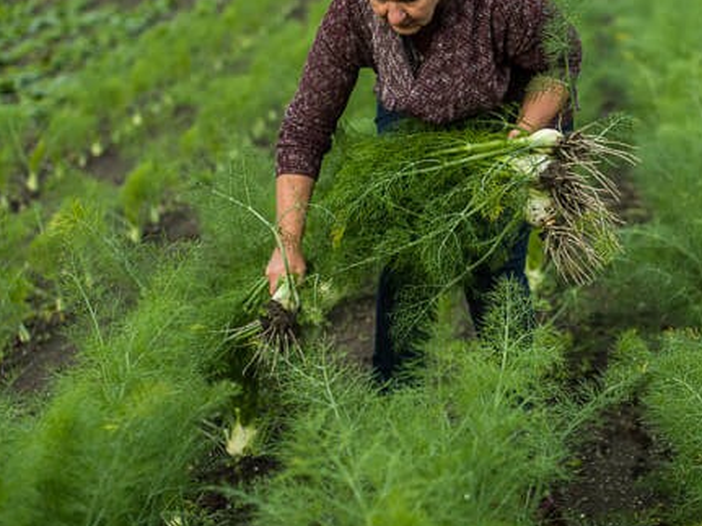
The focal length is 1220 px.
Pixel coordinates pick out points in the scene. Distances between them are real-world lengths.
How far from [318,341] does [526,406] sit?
2.19 ft

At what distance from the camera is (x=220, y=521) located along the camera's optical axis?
3899 millimetres

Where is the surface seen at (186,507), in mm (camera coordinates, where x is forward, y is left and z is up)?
(3752, 491, -739)

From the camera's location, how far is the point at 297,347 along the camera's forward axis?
11.9 ft

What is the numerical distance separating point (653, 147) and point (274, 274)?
8.56 ft

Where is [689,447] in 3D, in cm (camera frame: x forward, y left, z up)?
(352, -100, -55)

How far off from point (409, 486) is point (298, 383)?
780 mm

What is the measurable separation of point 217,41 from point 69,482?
7.75 m

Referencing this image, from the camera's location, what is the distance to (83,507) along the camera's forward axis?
9.41 feet

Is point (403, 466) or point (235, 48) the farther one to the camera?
point (235, 48)

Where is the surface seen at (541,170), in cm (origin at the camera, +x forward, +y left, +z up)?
(359, -56, 28)

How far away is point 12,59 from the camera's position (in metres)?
11.4

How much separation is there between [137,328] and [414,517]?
1418 millimetres

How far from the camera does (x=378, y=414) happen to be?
3.12 metres

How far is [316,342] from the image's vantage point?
3644 millimetres

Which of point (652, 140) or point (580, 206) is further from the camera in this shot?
point (652, 140)

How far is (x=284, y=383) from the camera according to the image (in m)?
3.96

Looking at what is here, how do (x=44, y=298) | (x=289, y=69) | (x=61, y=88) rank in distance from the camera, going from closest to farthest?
1. (x=44, y=298)
2. (x=289, y=69)
3. (x=61, y=88)

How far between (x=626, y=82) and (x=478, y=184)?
4.81m

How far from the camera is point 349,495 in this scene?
9.24ft

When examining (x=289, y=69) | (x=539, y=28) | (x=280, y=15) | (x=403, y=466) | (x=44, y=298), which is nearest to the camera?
(x=403, y=466)

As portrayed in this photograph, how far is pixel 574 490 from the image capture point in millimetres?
4047

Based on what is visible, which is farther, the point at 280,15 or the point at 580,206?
the point at 280,15
